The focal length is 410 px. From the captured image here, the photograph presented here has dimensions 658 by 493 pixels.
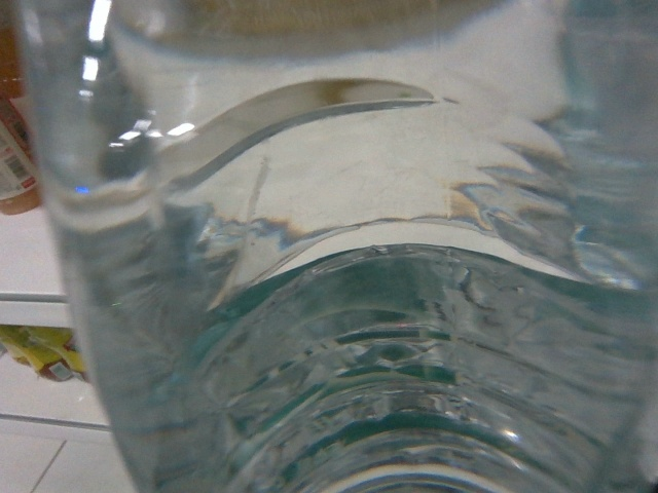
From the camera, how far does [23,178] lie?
47.4 cm

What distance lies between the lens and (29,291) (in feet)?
1.305

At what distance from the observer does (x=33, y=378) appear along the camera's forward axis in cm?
69.3

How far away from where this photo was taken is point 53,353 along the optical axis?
630 mm

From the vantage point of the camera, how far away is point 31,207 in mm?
513

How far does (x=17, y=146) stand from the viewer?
441 millimetres

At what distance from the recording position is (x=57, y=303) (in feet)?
1.225
